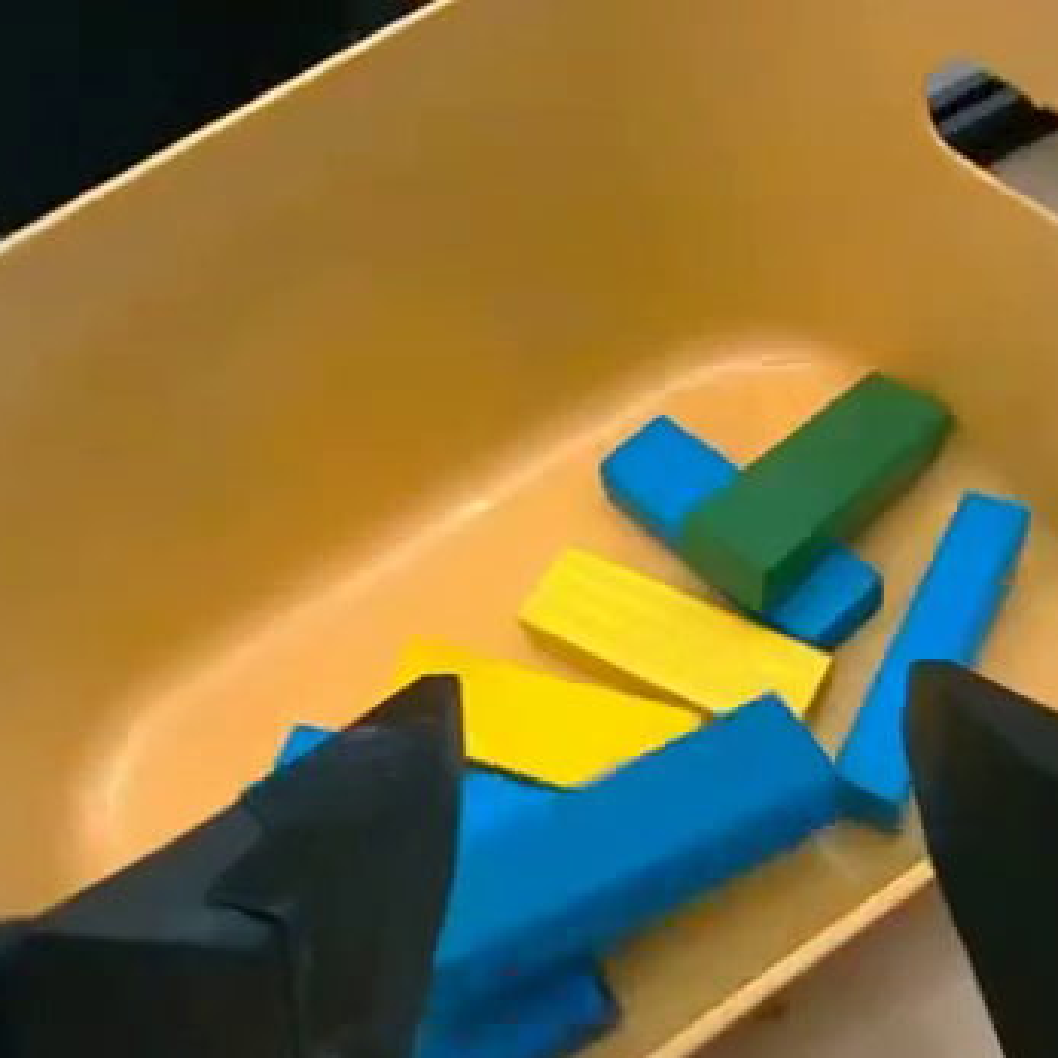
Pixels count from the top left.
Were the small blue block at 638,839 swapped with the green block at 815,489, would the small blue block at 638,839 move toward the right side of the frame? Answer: yes
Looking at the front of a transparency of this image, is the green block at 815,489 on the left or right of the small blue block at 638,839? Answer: right
